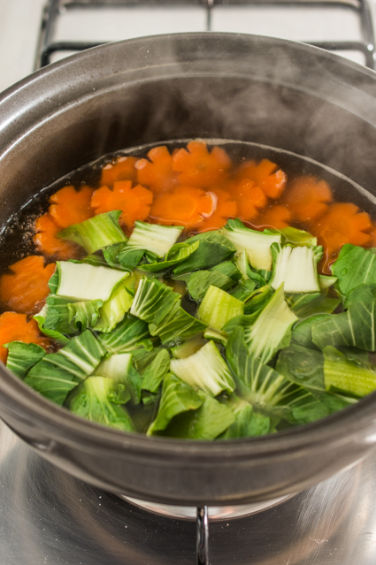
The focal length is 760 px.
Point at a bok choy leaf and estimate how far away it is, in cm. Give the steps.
Location: (65, 367)
Opposite edges: (36, 390), (98, 341)
Size in pixels = √((98 - 36)² + (390 - 341)²) = 79 px
Physical size ≈ 4.1 cm
Distance = focal length · physical size / size in pixels = 760 · 4.1 / 79 = 39.4 cm
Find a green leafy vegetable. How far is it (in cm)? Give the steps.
Location: (270, 386)
Opposite edges: (226, 350), (313, 421)
Size in pixels = √((313 - 226)² + (421 - 350)²) = 112 px
Physical size ≈ 5.6 cm
Distance = focal length · physical size / size in pixels = 760 · 5.6 / 112 = 38.0 cm
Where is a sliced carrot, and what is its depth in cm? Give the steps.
Location: (341, 230)
Opposite edges: (321, 265), (361, 211)
Size in pixels = √((361 - 321)² + (265 - 211)²) = 67 px
Physical size ≈ 4.2 cm
Distance = focal length · physical size / size in pixels = 760 · 4.2 / 67 = 47.6 cm
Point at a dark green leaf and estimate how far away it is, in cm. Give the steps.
Location: (202, 421)
Opposite edges: (164, 434), (231, 411)
Size in pixels = √((231 - 164)² + (434 - 411)²) = 71 px
Physical size ≈ 3.4 cm
Distance = focal length · physical size / size in pixels = 760 · 3.4 / 71 = 36.4 cm
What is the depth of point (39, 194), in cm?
49.3
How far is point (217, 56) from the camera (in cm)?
46.9
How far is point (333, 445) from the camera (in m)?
0.300
